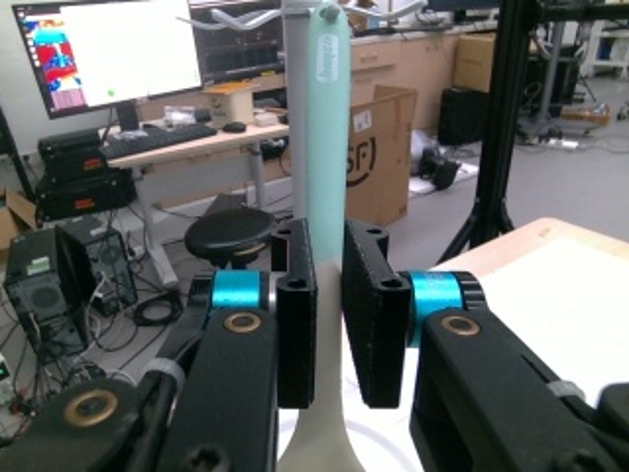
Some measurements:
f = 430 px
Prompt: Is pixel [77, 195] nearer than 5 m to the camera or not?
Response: yes

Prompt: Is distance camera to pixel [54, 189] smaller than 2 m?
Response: no

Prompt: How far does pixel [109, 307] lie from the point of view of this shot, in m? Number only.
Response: 1.62

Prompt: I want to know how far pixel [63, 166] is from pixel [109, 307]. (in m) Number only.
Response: 1.29

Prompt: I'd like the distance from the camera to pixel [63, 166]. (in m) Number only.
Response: 2.45

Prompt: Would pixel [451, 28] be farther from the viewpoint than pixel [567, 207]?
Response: yes

